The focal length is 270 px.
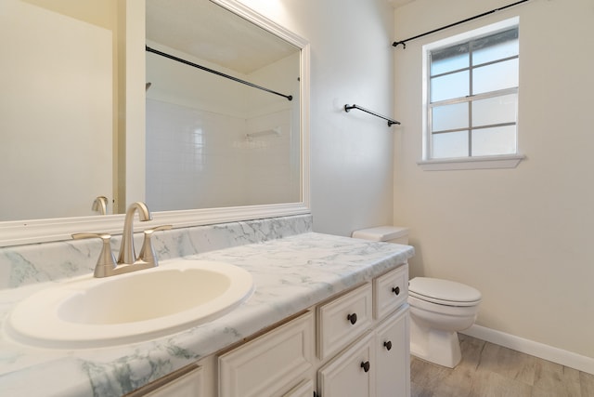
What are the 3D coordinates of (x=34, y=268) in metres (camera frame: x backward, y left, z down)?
(-0.68, 0.65, 0.17)

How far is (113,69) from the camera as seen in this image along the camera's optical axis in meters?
0.87

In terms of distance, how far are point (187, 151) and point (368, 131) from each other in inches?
53.1

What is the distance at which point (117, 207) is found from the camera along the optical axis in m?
0.86

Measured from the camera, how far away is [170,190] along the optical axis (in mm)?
1008

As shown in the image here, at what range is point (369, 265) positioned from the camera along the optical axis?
2.83ft

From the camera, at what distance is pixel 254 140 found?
1.36 metres

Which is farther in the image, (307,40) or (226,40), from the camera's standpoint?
(307,40)

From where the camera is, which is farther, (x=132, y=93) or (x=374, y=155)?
(x=374, y=155)

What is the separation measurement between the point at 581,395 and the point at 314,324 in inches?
67.2

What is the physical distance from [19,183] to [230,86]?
2.73ft

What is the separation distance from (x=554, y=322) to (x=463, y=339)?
530 mm

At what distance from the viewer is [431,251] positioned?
215 cm

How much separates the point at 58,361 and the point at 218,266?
17.3 inches

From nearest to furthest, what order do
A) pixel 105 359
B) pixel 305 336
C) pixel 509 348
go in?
1. pixel 105 359
2. pixel 305 336
3. pixel 509 348

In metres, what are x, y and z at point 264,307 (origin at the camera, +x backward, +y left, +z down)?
(-0.56, 0.07, 0.22)

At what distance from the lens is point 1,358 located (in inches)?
14.9

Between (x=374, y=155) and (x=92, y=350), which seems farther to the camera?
(x=374, y=155)

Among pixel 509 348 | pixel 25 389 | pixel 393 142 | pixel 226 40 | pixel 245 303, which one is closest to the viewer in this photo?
pixel 25 389

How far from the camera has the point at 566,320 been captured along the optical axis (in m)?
1.64

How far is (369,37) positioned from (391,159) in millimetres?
928

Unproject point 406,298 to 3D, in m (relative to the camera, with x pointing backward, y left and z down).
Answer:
(-1.12, -0.44, 0.41)

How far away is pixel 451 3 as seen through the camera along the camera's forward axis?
2.02 metres
